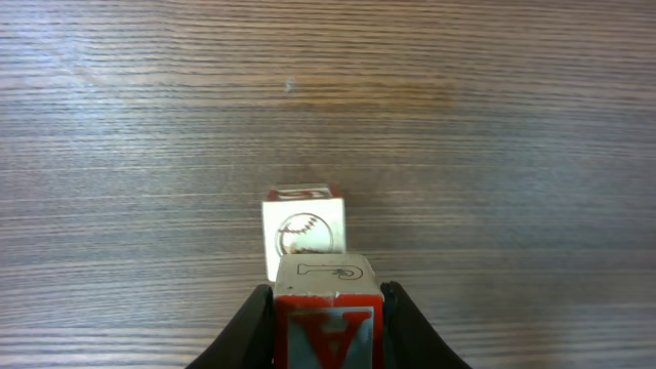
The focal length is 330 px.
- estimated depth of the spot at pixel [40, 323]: 17.6 centimetres
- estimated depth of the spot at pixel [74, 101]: 16.3 centimetres
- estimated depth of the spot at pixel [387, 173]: 18.0 centimetres
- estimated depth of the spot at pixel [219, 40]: 16.5 centimetres
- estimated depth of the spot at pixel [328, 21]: 16.7 centimetres
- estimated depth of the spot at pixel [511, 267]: 19.4 centimetres
